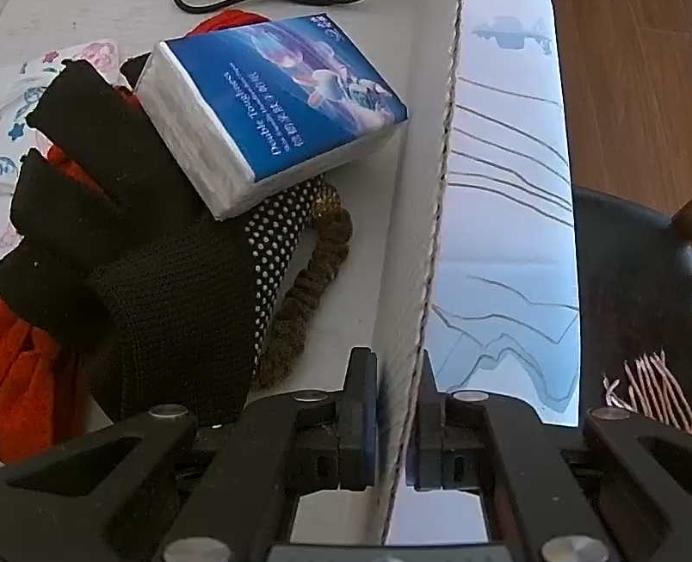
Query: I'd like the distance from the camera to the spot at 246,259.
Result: 7.3 inches
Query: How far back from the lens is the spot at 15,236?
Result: 9.0 inches
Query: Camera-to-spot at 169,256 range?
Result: 6.9 inches
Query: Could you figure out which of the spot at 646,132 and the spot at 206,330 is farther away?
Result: the spot at 646,132
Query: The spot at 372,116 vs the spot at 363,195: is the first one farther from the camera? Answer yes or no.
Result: no
